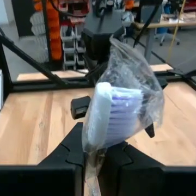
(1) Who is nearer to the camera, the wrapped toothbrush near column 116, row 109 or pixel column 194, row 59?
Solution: wrapped toothbrush near column 116, row 109
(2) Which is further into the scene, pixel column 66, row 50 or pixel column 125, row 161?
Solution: pixel column 66, row 50
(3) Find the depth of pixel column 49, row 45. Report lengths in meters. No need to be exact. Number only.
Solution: 2.6
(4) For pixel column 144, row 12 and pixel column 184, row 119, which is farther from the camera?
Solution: pixel column 144, row 12
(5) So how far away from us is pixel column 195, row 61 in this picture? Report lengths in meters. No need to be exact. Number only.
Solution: 3.1
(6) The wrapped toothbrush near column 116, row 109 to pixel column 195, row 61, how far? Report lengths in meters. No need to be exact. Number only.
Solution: 3.5
